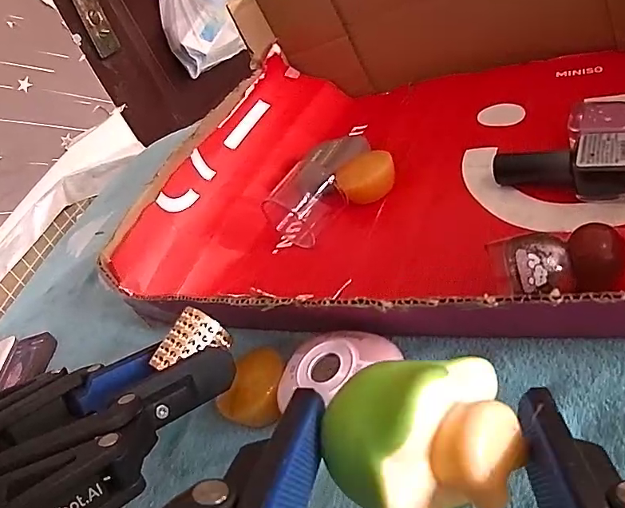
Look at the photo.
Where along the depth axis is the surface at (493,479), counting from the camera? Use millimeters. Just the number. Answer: 85
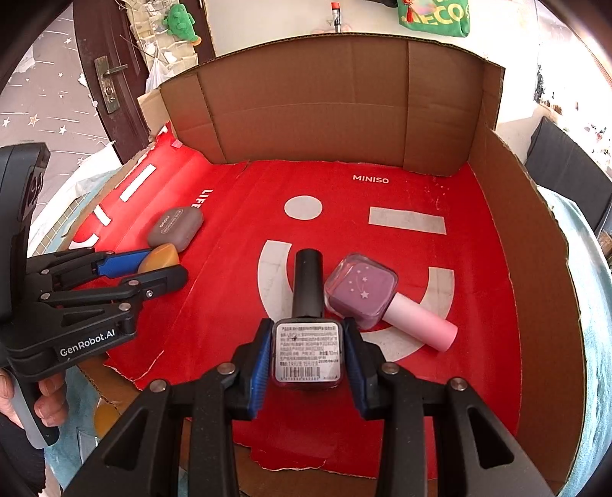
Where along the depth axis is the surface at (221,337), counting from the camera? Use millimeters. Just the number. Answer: 133
